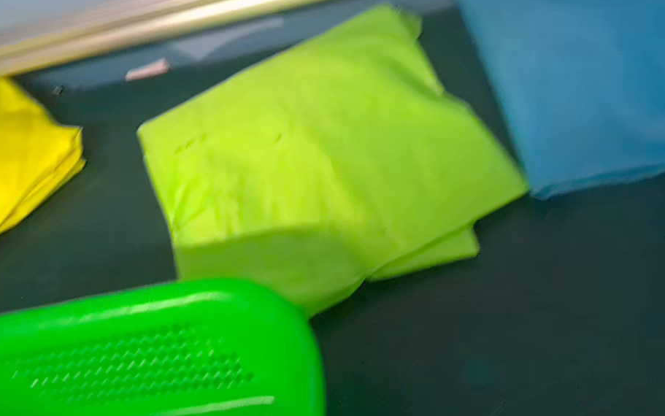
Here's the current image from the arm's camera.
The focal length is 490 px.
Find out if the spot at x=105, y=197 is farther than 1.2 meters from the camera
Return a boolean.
False
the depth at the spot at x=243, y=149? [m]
0.416
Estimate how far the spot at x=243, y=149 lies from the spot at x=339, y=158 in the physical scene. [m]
0.086
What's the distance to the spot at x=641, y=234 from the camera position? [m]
0.326
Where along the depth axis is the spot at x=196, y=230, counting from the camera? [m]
0.390
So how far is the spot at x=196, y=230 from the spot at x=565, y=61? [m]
0.312
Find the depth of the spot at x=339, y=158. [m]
0.389
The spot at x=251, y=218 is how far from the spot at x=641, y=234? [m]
0.276
